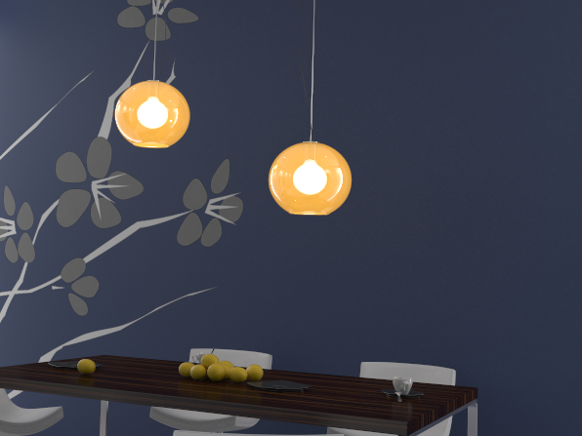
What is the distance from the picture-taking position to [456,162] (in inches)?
199

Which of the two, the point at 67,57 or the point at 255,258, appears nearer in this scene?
the point at 255,258

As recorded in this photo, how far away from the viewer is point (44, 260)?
20.3ft

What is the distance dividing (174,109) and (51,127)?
2.59 m

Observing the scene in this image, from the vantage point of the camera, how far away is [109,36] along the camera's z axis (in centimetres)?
611

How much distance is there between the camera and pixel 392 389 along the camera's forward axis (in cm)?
377

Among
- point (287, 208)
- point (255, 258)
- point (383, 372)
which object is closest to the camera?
point (287, 208)

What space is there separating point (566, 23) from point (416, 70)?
860 millimetres

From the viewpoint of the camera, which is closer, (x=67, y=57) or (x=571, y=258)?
(x=571, y=258)

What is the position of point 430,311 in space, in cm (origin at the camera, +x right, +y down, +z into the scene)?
(80, 54, 505)

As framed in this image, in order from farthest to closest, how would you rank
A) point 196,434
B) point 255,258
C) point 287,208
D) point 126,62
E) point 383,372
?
point 126,62 > point 255,258 > point 383,372 > point 287,208 > point 196,434

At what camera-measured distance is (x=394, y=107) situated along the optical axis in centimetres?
523

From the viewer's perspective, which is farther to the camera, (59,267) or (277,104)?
(59,267)

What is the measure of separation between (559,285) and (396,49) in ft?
5.45

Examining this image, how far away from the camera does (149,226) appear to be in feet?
19.2

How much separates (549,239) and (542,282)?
24 cm

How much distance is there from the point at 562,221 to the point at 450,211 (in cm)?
61

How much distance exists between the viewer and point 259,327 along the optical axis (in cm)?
548

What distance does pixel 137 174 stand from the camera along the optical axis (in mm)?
5929

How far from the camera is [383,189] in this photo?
521 cm

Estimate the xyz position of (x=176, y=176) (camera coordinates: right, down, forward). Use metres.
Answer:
(-0.77, -0.28, 5.80)

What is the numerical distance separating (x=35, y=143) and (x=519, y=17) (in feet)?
11.5

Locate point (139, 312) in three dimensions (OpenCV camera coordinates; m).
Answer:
(-1.03, 0.64, 5.84)
